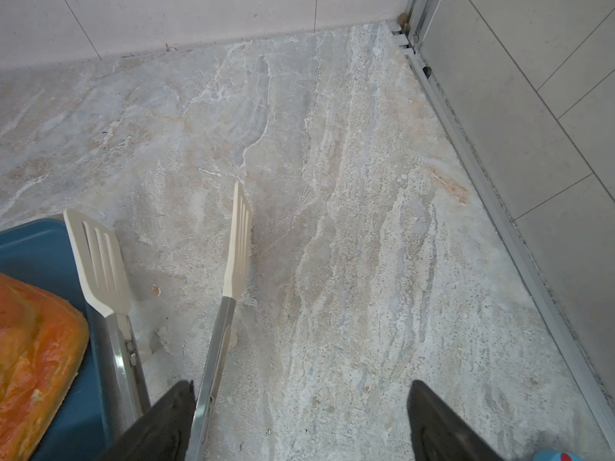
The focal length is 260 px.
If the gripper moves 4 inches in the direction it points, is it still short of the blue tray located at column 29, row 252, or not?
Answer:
yes
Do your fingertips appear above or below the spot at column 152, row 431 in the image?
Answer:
above
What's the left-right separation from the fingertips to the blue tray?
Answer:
9.7 inches left
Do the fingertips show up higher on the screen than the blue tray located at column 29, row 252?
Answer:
no
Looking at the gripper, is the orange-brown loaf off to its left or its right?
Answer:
left
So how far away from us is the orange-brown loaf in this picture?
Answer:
7.0 inches
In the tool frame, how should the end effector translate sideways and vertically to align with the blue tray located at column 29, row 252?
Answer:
9.7 inches left; 0.9 inches down
